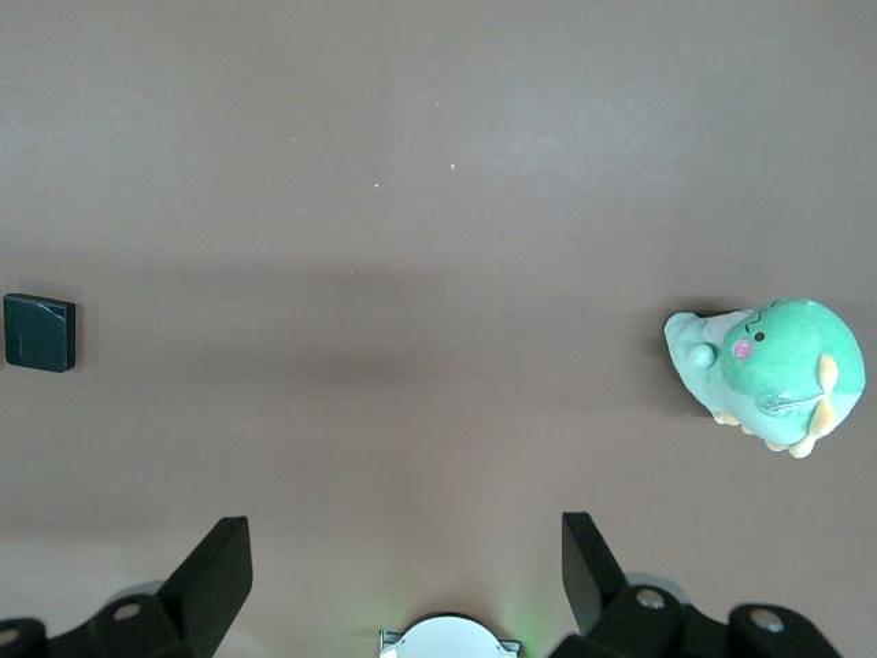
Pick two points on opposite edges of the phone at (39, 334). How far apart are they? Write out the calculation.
True span ≈ 8.6 cm
Opposite edges: (39, 296), (39, 369)
Span in pixels = 369 − 296 = 73 px
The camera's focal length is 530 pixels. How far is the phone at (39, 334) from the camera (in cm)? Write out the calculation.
Depth = focal length × true span ÷ span in pixels = 530 × 8.6 ÷ 73 = 62.4 cm
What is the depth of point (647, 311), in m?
0.582
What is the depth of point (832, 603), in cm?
66.3
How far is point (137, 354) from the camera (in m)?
0.622
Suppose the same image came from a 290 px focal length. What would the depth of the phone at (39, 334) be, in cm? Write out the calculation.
Depth = focal length × true span ÷ span in pixels = 290 × 8.6 ÷ 73 = 34.2 cm
